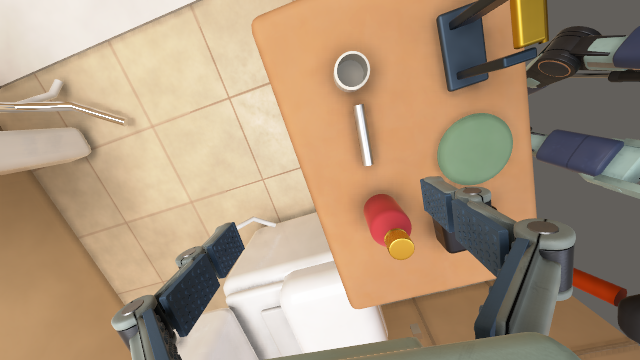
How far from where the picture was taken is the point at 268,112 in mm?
1156

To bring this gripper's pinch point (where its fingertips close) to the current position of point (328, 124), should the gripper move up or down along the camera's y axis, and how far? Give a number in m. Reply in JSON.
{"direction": "up", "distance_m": 0.121}

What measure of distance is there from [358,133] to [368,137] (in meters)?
0.018

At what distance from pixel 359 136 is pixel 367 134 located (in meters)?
0.013

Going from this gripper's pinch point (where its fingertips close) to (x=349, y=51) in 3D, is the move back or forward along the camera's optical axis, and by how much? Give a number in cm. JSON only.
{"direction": "forward", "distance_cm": 15.0}

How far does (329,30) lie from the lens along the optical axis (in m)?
0.345

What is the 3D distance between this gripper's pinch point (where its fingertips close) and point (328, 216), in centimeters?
26.9

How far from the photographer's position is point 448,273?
0.460 metres

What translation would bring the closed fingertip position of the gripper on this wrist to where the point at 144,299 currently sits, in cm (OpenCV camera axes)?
(-8.5, 2.8, -6.5)

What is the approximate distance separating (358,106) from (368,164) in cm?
9.5

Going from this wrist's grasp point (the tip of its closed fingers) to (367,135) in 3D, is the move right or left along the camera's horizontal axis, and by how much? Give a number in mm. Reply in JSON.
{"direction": "right", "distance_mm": 72}

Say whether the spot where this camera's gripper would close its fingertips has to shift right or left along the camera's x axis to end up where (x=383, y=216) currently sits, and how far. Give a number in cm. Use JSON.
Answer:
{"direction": "right", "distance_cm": 9.0}

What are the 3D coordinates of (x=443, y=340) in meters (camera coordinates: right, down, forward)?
(0.635, 0.826, 1.166)

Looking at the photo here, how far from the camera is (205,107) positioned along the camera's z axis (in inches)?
45.70

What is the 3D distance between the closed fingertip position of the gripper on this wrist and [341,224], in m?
0.278

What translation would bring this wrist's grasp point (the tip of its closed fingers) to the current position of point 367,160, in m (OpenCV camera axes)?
(0.075, -0.059, 0.212)

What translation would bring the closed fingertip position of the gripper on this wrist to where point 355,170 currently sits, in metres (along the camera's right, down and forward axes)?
(0.058, -0.044, 0.238)

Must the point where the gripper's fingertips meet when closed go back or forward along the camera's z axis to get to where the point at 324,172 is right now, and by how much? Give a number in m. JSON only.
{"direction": "forward", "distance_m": 0.241}

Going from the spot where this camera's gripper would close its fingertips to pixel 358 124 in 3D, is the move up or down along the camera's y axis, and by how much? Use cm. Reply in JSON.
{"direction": "up", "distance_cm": 11.6}

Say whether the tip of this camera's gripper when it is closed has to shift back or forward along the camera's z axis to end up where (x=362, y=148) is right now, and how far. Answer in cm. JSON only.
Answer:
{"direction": "forward", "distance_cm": 20.8}
